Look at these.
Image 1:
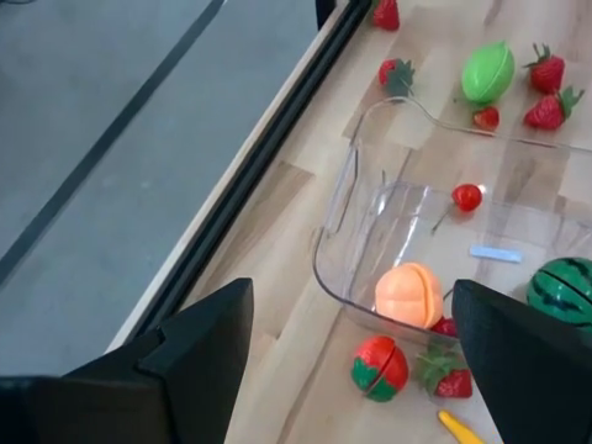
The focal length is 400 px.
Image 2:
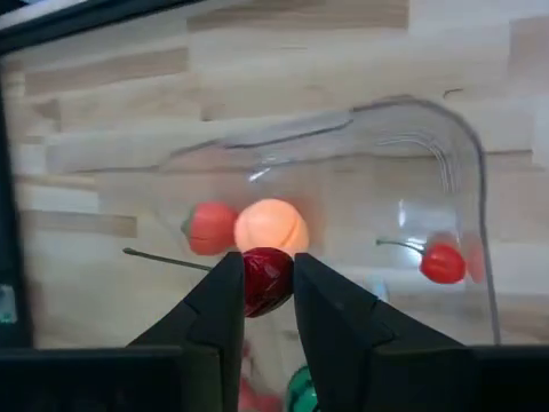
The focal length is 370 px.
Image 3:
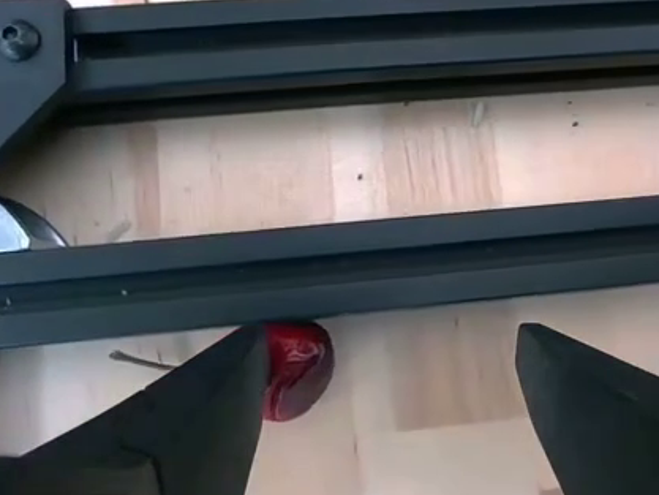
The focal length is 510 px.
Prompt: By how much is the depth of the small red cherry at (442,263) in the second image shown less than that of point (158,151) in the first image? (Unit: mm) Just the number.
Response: 1352

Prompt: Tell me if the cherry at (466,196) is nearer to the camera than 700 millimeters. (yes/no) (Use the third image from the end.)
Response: Yes.

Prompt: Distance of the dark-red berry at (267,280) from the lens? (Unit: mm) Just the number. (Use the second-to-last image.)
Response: 106

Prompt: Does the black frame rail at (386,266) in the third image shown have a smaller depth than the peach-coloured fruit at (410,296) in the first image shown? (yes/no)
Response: Yes.

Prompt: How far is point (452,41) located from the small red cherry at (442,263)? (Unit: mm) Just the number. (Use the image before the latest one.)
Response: 137

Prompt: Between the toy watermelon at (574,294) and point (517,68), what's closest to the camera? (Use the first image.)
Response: toy watermelon at (574,294)

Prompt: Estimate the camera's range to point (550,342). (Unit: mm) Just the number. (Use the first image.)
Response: 67

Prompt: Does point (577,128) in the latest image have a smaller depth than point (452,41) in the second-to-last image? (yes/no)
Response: Yes.

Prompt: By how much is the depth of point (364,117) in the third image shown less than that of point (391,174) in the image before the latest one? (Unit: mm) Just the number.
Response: 128

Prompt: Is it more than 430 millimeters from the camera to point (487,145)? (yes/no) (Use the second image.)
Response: No.

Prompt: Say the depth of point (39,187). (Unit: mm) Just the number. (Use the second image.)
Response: 419

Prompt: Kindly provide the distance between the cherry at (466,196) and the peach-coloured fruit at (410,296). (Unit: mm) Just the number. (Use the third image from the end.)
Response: 121

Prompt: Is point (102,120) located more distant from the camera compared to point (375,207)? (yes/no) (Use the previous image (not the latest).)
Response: Yes.

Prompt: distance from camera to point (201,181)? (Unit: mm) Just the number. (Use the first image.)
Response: 1486

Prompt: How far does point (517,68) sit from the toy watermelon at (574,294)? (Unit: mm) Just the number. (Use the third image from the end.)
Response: 280

